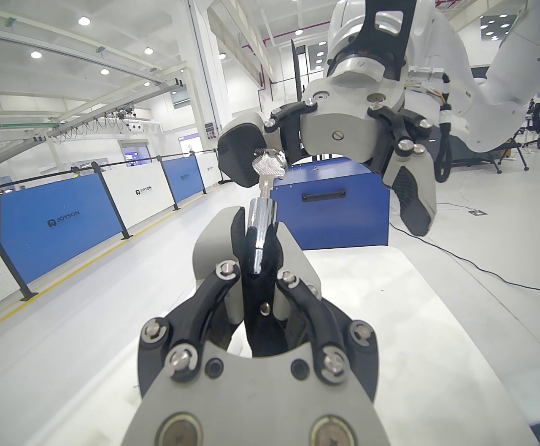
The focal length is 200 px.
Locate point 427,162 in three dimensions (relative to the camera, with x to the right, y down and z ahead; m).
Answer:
(0.102, -0.038, 0.116)

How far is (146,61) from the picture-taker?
4.462m

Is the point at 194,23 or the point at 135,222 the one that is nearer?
the point at 135,222

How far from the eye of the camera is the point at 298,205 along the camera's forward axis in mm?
708

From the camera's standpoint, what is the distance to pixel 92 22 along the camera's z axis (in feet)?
10.559

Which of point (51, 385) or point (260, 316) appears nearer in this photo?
point (260, 316)

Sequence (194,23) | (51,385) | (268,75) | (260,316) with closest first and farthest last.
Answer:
(260,316)
(51,385)
(194,23)
(268,75)

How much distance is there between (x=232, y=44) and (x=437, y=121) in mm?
7151

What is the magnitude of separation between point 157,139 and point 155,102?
1040 mm

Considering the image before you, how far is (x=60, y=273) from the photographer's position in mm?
2447

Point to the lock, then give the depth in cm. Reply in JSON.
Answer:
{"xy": [261, 220], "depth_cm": 12.3}

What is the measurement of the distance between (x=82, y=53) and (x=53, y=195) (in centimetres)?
300.6

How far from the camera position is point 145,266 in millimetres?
2175

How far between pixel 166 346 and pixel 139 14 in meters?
5.762

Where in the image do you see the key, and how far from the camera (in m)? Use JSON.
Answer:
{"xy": [268, 163], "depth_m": 0.144}

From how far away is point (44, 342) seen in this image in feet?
4.267

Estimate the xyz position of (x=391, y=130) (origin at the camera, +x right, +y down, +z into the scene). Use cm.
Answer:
(8.3, -6.0, 12.3)

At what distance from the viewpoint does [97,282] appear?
2042 mm

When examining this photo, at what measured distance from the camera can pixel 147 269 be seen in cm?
209.4
